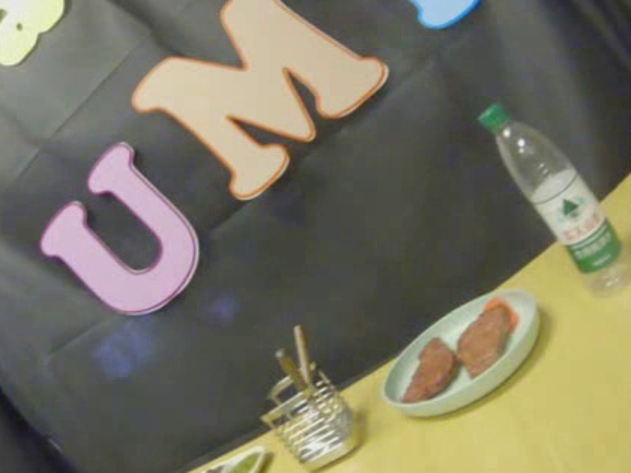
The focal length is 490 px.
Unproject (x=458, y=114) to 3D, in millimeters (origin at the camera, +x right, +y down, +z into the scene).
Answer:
(265, -247, 820)

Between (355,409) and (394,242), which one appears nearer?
(355,409)

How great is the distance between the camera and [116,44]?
35.81 inches

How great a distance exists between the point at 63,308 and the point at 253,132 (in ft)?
1.959

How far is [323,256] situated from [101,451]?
710 mm

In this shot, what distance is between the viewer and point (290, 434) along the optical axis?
0.563m

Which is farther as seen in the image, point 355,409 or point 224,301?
point 224,301

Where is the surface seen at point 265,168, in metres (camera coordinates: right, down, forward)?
(-0.084, -0.139, 0.889)

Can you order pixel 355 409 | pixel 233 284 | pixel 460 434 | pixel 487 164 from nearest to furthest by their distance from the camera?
pixel 460 434, pixel 355 409, pixel 487 164, pixel 233 284

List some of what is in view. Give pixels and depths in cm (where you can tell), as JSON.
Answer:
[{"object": "pale plate", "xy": [461, 353], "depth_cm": 55.7}, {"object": "wire holder", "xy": [313, 419]}, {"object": "clear bottle", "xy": [559, 201]}, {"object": "yellow bench", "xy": [580, 461]}]

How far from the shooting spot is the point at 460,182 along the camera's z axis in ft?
2.738

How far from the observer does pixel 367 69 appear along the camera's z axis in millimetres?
840

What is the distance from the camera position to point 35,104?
0.955 m

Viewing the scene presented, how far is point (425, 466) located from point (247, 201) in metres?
0.622

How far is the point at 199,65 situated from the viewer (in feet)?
2.917

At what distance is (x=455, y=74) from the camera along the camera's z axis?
811mm

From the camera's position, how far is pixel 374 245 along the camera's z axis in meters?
0.870

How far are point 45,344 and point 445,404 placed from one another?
2.926ft
